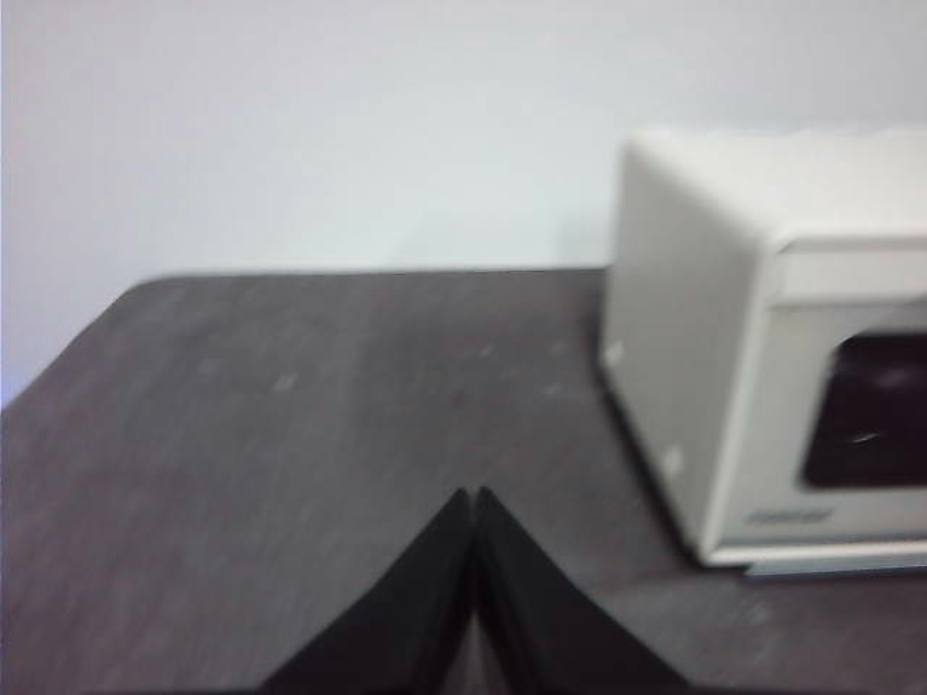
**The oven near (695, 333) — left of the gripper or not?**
Nope

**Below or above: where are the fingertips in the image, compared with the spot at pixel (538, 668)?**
Above

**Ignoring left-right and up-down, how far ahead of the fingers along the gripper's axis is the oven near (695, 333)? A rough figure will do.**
~20 cm

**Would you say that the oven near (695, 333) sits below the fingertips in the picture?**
Nope

